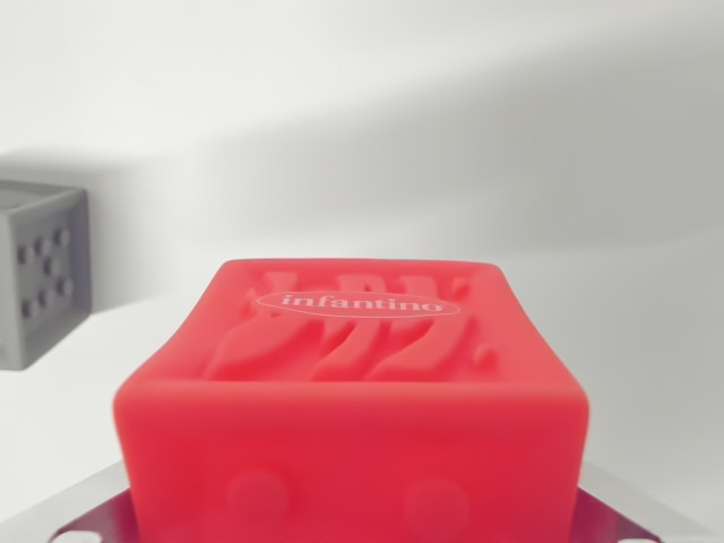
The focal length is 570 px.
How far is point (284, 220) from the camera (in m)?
0.233
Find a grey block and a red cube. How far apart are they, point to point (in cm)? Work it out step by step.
Grey block: pixel (43, 217), depth ≈ 20.2 cm
Red cube: pixel (330, 401), depth ≈ 6.9 cm
Offset in the image plane ≈ 11.5 cm
Depth offset = 20.2 − 6.9 = 13.3 cm
Straight-line distance = √(offset in the image plane² + depth offset²) = √(11.5² + 13.3²) = 17.6 cm
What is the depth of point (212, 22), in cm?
21.2
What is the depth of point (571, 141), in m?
0.224
